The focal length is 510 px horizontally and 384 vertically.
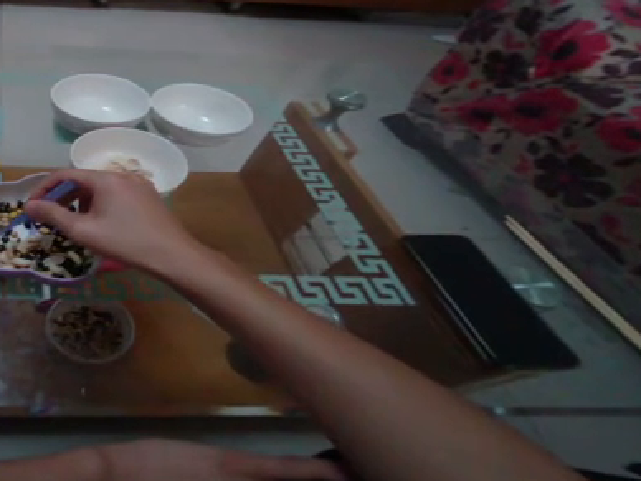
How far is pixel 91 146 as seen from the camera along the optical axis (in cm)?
50.9

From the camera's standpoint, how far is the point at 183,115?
624mm

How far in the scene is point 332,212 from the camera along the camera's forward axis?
64.9 cm

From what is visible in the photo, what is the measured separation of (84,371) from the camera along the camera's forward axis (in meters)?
0.684

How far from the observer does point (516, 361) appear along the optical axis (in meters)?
0.598

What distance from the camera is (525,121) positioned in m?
1.351

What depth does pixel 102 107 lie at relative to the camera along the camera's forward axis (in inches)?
22.02

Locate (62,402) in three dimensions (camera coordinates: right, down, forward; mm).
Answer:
(-296, 280, 664)

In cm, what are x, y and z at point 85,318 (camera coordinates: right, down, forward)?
(-30.4, 16.6, 74.8)

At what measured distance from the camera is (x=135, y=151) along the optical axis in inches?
21.08

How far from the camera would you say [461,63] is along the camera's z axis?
1.514 metres
